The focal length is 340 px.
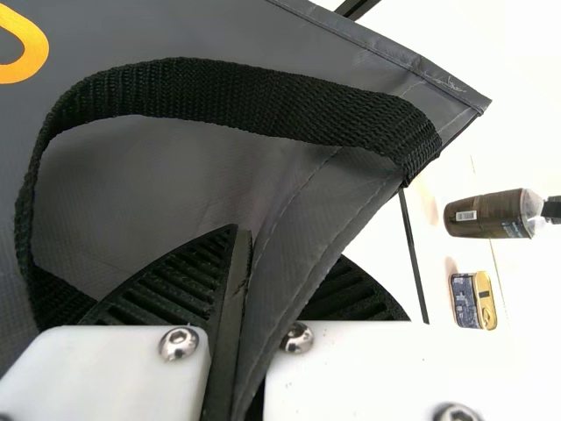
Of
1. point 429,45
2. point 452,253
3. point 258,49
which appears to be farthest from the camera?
point 452,253

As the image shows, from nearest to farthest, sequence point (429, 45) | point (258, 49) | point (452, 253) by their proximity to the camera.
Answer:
point (258, 49)
point (429, 45)
point (452, 253)

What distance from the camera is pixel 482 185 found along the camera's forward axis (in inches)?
29.48

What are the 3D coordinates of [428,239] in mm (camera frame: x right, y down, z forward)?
(258, 59, 596)

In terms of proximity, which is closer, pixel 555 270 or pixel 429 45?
pixel 429 45

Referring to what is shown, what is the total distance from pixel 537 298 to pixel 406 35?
1.873 feet

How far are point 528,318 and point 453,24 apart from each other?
589mm

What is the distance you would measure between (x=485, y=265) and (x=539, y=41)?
419 millimetres

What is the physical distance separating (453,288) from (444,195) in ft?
0.59

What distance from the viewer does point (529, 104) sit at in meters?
0.67

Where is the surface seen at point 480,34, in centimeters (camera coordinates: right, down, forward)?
(29.8, -25.4, 50.3)

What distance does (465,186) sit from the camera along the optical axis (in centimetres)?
72.0

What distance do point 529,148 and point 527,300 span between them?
306mm

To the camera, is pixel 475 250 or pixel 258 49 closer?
pixel 258 49

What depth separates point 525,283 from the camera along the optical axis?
2.254 feet

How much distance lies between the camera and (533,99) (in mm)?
661

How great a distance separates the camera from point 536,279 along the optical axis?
26.38 inches

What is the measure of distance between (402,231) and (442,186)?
0.17 metres

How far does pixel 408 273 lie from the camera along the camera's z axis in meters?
0.54

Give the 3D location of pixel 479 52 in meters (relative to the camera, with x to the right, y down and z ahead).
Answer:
(0.324, -0.249, 0.551)

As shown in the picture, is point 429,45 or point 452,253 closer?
point 429,45

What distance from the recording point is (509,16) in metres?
0.47

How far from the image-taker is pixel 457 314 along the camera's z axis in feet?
1.95
